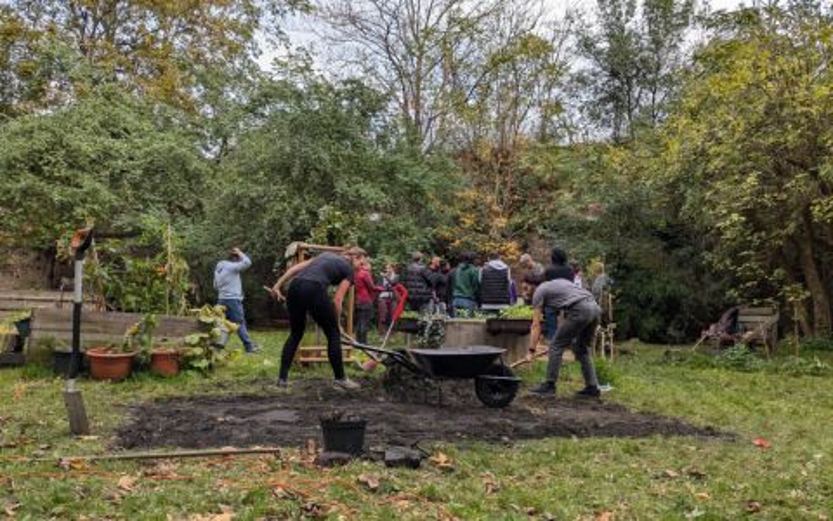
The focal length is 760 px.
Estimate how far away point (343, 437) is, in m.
4.84
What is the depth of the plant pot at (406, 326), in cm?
1013.3
